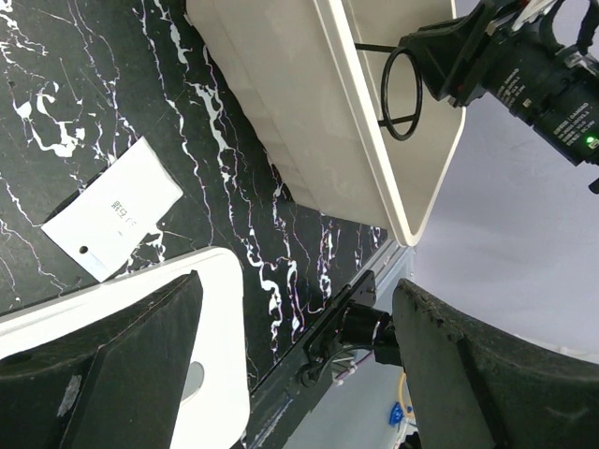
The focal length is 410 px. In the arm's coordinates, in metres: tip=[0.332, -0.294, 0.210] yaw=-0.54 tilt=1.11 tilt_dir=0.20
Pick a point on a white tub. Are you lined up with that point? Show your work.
White tub: at (363, 177)
Going straight down, the gripper lands at: (44, 217)
Offset right in the picture ≈ 0.189 m
Offset up in the picture ≈ 0.017 m
Picture right, in the arm's axes = (cos(yaw), sin(yaw)) = (cos(-0.54), sin(-0.54)) = (0.858, -0.514)
Picture up, in the arm's axes = (-sin(yaw), cos(yaw)) = (0.514, 0.858)
Move = offset right × picture right + offset up × picture up = 0.189 × (0.858, -0.514) + 0.017 × (0.514, 0.858) = (0.171, -0.083) m
New position = tip + move = (0.332, -0.294) + (0.171, -0.083) = (0.503, -0.377) m
Distance to move = √(0.171² + (-0.083)²) = 0.190 m
Lined up (within 0.02 m)? 0.190 ≥ 0.02, so no
